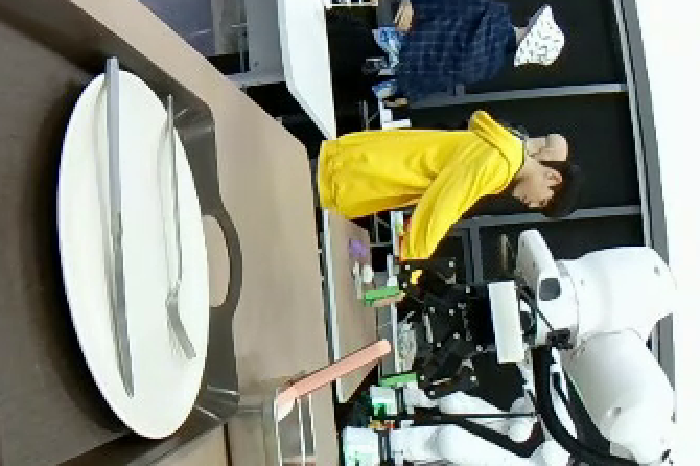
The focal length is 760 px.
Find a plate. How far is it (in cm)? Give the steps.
Pixel: (130, 253)
Edge pixels: (110, 59), (152, 437)
Size in pixels = sqrt((152 - 110)**2 + (437 - 59)**2) = 380 px
Physical size ~ 25.6 cm
Depth = focal length * physical size / size in pixels = 760 * 25.6 / 380 = 51.2 cm
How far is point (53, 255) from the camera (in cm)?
42.7
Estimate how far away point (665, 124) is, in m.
4.262
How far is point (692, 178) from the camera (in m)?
4.238
